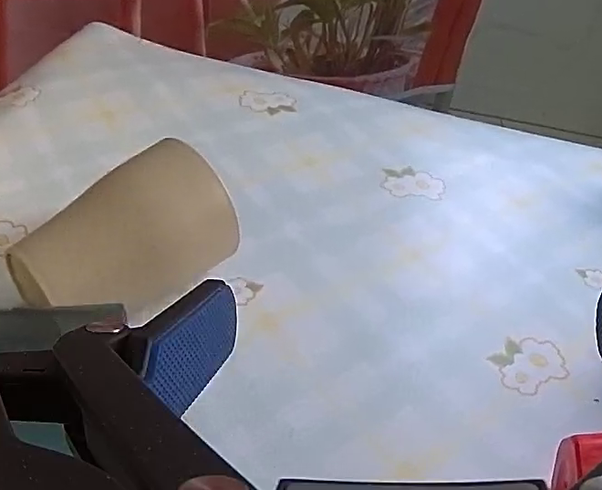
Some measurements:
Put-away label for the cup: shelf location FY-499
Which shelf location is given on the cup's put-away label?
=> The label gives shelf location FY-499.
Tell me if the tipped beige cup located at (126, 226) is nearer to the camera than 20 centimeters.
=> nope
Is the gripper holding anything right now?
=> It doesn't appear to be holding anything, as the space beside its blue pad shows only the tablecloth.
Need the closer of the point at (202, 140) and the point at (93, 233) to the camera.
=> the point at (93, 233)
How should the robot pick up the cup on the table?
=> Grip it gently around its sides, since it could roll or get squashed.
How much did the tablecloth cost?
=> Can't tell from the photo.
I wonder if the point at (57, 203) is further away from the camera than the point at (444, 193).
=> nope
